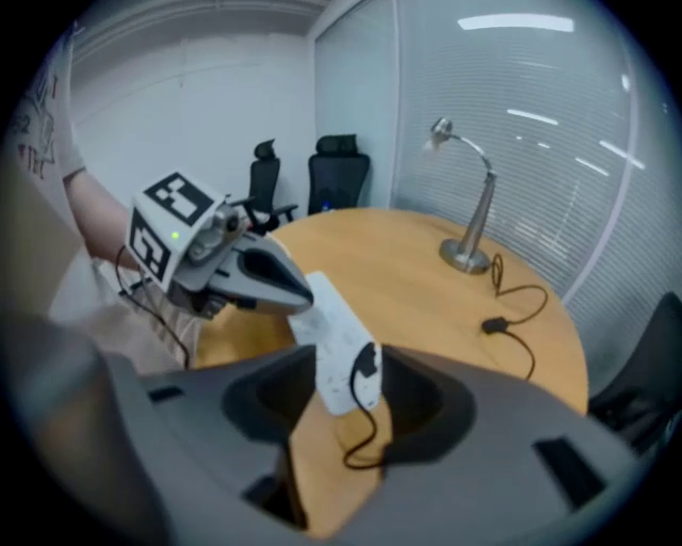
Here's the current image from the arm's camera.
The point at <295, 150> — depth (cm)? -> Looks like 153.8 cm.
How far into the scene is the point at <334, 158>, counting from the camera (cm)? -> I'd say 106.8 cm.
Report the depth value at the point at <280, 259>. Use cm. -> Around 17.7 cm.
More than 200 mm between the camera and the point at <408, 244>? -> yes
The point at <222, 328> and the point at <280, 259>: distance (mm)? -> Looks like 177 mm.
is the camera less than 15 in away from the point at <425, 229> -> no
